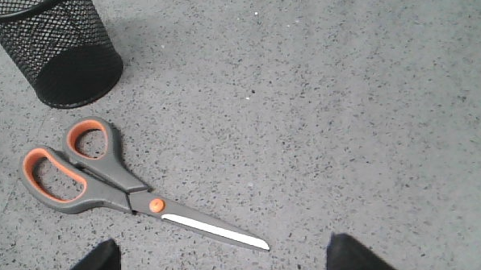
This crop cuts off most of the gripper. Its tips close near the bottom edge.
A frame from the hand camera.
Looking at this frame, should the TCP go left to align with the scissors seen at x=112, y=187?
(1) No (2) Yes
2
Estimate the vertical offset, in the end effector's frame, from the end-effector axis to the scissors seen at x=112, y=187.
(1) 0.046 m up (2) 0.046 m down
2
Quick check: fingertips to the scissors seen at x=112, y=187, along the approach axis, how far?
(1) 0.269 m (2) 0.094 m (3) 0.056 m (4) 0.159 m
4
